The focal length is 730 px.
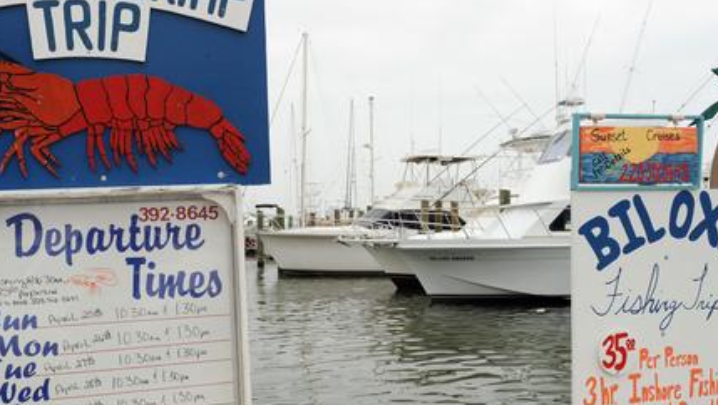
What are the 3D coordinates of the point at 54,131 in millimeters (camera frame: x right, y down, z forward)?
(-1080, -253, 2517)

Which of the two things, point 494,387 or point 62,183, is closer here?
point 62,183

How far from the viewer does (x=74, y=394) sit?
2558 millimetres

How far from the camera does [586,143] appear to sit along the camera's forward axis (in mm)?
3125

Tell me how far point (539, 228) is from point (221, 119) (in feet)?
53.9

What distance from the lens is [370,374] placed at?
1049 centimetres

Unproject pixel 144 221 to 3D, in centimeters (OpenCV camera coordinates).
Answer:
(-80, 7, 266)

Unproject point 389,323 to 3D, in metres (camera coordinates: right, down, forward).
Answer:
(0.64, 2.62, 15.72)

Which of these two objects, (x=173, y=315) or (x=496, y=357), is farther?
(x=496, y=357)

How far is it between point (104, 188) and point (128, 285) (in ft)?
1.21

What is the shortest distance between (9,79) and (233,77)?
788 mm

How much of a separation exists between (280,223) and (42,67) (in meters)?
41.0

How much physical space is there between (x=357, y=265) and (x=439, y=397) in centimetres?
1976

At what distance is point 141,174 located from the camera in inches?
103

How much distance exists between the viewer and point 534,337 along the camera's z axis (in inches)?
533

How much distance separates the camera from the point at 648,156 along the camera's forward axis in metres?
3.21

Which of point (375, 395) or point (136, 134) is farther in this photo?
point (375, 395)

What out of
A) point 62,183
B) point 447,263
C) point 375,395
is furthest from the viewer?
point 447,263

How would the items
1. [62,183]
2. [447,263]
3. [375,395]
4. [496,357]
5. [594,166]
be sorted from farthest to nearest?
1. [447,263]
2. [496,357]
3. [375,395]
4. [594,166]
5. [62,183]

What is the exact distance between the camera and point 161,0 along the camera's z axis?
8.67ft

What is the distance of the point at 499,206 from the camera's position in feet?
65.9

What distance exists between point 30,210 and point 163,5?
0.89 metres

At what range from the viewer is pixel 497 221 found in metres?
19.6
